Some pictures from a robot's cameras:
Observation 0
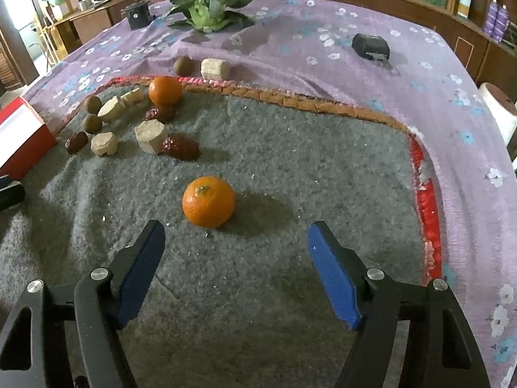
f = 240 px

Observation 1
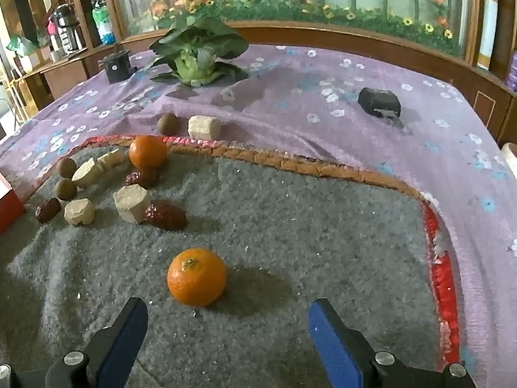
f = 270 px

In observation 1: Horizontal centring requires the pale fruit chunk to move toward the right.
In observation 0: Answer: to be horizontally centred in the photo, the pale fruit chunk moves right.
